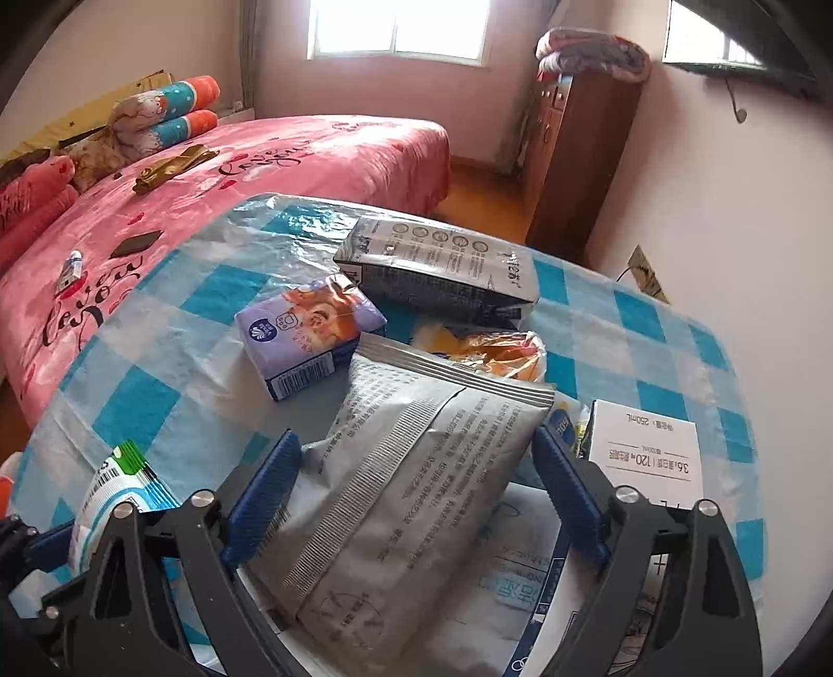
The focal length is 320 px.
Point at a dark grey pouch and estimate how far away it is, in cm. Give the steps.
Position in the image: (443, 271)
Edge pixels: (341, 243), (537, 297)
Span in the image = sqrt((537 - 341)^2 + (297 - 243)^2) = 203 px
Actual span ≈ 13.2 cm
Depth = focal length * actual span / span in the image = 320 * 13.2 / 203 = 20.8 cm
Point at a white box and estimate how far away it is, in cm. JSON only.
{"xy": [643, 448], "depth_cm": 9.1}
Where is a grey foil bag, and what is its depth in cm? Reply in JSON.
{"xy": [417, 469], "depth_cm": 9.9}
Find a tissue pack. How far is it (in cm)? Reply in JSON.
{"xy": [307, 334], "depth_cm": 15.6}
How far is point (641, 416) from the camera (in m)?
0.102
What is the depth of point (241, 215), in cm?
27.1
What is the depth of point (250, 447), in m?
0.138
